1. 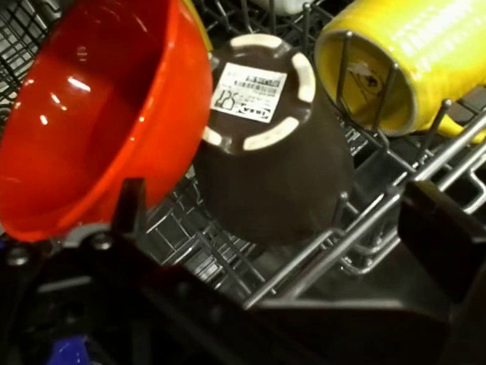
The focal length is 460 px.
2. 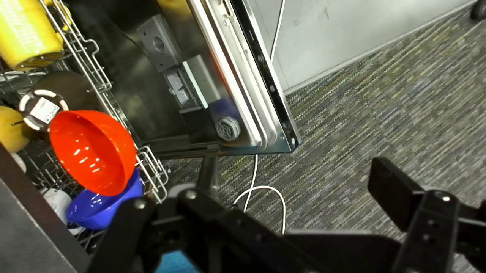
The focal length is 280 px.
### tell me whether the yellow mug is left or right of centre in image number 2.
left

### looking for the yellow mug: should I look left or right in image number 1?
right

